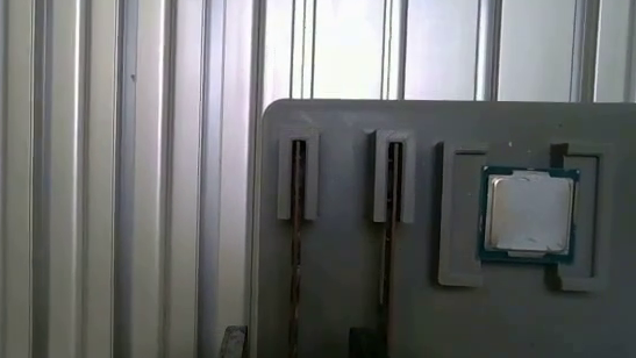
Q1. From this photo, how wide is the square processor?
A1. Something like 0.035 metres.

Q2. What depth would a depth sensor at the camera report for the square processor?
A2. 0.175 metres or so.

